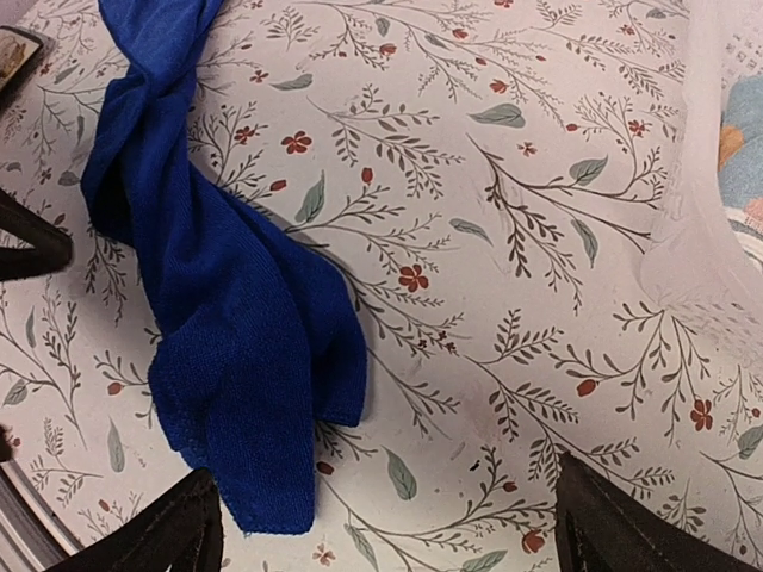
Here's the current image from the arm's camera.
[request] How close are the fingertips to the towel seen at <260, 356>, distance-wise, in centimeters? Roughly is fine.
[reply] roughly 8 cm
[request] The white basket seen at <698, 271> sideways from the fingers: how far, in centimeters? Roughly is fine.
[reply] 12 cm to the right
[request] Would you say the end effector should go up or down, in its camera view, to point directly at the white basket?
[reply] up
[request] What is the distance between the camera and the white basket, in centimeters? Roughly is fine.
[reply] roughly 12 cm
